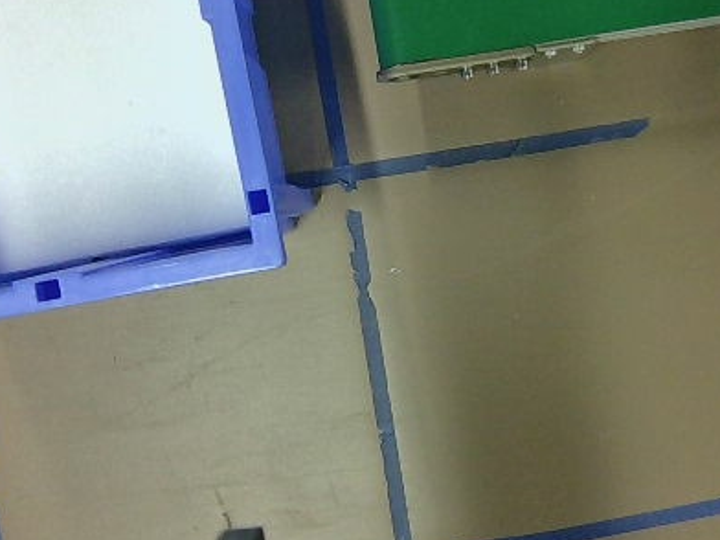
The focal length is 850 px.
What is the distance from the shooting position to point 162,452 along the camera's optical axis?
0.524m

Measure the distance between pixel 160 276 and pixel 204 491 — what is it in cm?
20.3

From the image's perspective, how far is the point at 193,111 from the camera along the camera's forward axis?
477 millimetres

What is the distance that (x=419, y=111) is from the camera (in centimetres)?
49.4

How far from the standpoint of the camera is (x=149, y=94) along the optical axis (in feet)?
1.570

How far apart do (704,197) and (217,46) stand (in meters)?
0.295

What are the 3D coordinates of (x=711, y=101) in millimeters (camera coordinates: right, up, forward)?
(207, 99, 480)

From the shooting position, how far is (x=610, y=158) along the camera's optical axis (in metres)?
0.488

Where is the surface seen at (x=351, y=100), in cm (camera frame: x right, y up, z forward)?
(-0.5, 9.9, 49.7)

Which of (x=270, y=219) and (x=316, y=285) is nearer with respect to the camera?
(x=270, y=219)

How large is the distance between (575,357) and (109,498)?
11.40 inches

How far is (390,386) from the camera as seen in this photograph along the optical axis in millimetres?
510

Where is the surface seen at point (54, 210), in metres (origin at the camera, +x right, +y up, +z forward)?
(-0.166, 0.033, 0.487)

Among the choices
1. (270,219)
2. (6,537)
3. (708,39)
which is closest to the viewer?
(270,219)

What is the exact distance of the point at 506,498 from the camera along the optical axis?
1.675 feet

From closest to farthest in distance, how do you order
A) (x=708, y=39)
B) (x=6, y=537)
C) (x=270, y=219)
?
(x=270, y=219)
(x=708, y=39)
(x=6, y=537)

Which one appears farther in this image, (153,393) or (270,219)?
(153,393)

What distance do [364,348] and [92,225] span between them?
0.167 metres

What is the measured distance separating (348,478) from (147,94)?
0.249m

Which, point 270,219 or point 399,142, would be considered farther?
point 399,142

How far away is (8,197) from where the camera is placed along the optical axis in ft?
1.601

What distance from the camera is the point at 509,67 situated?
44.6 cm

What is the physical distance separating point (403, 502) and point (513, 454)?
72mm
